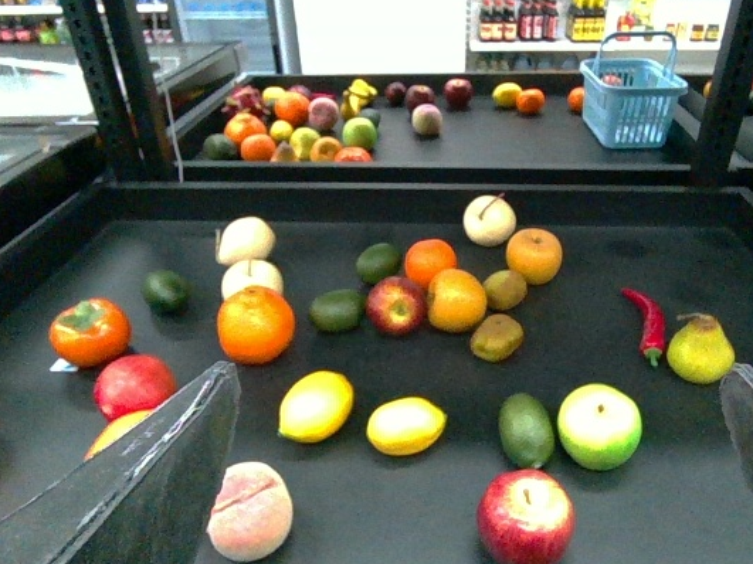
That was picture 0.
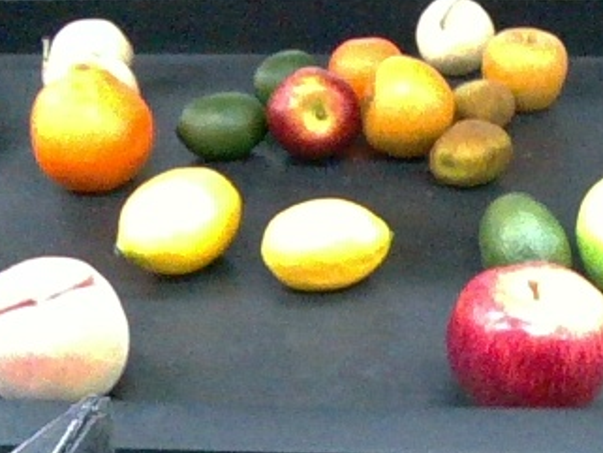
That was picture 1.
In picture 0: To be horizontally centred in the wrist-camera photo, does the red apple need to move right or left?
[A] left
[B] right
A
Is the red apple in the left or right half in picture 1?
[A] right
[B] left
A
